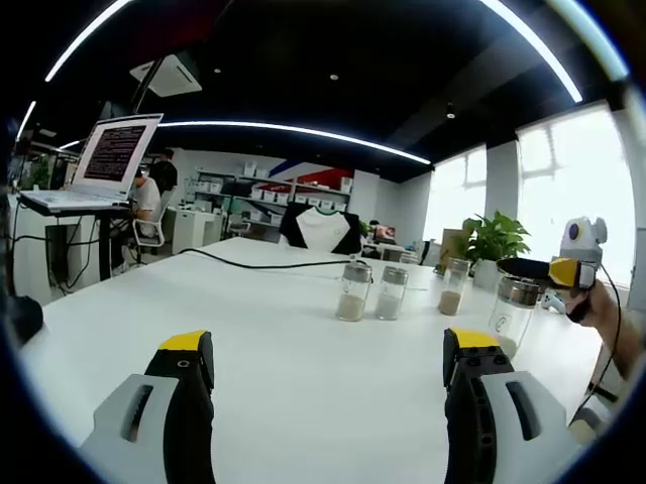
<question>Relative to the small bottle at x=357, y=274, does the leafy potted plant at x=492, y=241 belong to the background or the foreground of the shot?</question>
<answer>the background</answer>
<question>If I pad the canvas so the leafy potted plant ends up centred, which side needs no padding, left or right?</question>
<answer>left</answer>
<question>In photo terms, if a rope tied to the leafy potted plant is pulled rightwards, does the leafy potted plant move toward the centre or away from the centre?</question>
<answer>away from the centre</answer>
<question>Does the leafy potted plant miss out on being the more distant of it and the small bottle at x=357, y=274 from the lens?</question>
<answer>no</answer>
